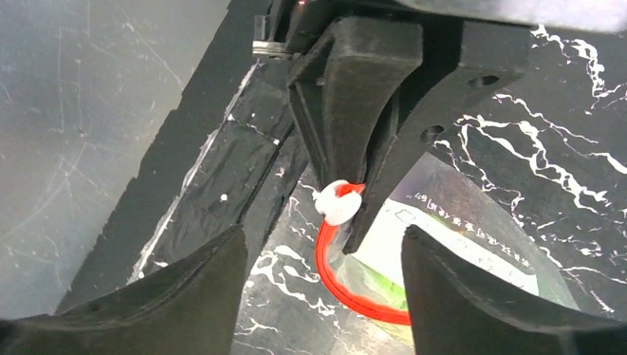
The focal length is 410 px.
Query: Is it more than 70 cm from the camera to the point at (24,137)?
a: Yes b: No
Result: b
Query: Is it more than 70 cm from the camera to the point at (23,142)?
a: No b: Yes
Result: a
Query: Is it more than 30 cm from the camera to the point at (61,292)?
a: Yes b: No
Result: a
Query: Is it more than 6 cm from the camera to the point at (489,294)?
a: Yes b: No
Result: a
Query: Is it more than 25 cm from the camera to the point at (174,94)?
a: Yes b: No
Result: a
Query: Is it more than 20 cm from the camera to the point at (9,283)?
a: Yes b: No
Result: a
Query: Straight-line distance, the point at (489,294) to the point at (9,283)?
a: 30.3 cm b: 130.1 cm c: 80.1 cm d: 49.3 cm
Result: d
